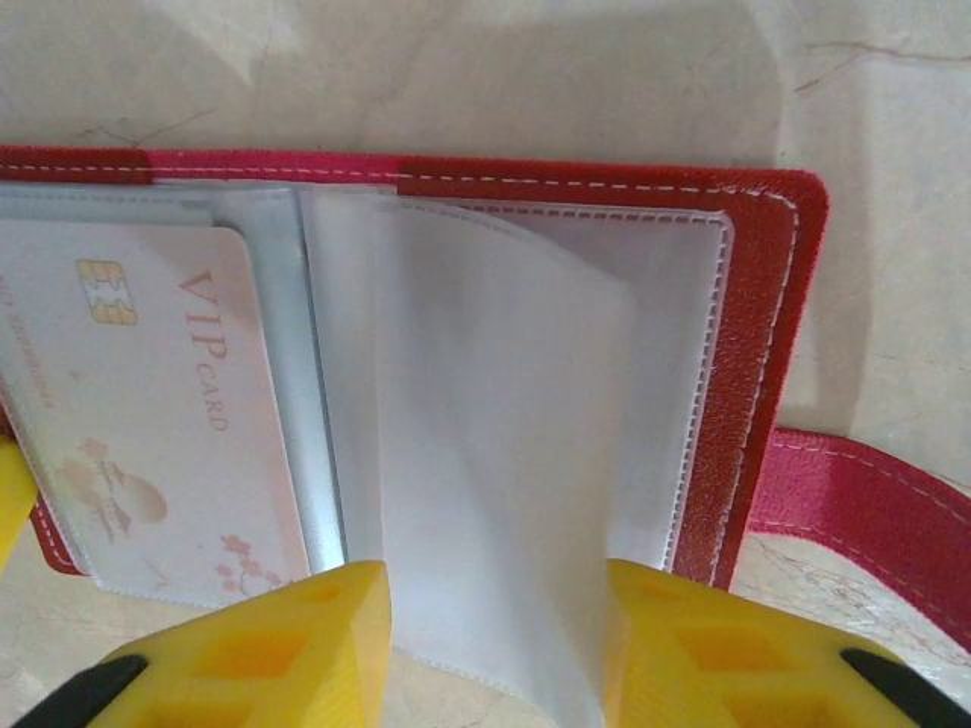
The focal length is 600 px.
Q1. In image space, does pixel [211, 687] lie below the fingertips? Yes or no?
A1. yes

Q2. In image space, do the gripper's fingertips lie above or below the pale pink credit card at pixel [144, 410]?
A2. below

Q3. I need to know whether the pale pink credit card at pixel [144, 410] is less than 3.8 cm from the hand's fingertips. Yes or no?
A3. no

